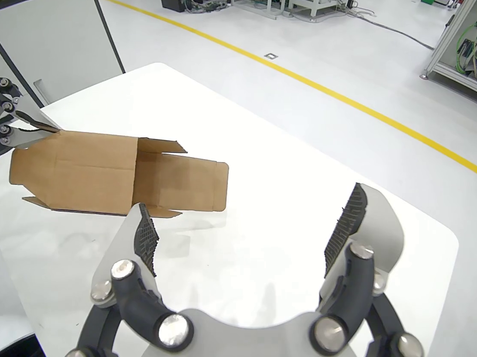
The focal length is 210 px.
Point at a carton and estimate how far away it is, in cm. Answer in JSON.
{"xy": [84, 172], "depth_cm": 21.2}
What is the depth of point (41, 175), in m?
0.21
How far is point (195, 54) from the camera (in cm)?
225.3
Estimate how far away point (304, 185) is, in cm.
43.3
